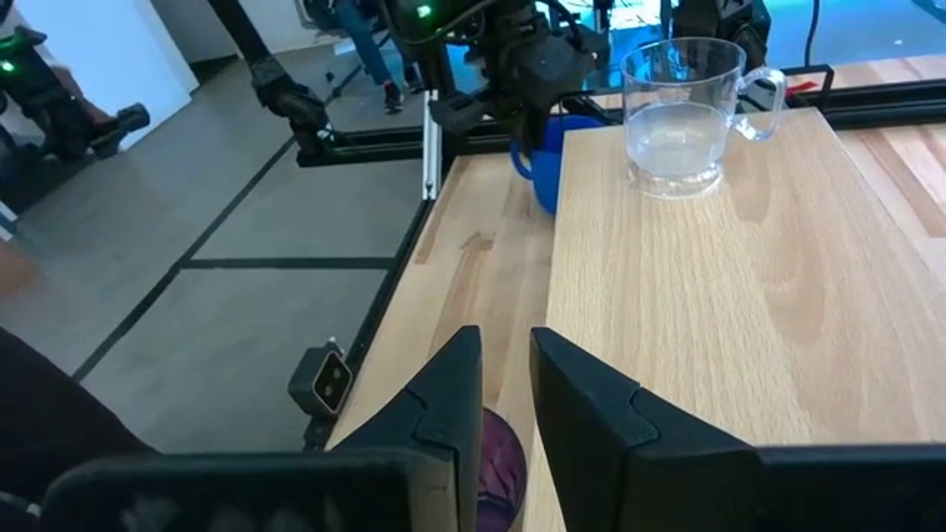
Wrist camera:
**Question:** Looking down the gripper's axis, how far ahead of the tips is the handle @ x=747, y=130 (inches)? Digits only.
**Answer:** 9.7

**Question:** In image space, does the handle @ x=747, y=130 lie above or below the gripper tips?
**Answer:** above

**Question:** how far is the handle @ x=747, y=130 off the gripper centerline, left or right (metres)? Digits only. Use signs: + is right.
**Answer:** 0.178

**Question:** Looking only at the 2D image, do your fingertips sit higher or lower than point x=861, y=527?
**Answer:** higher

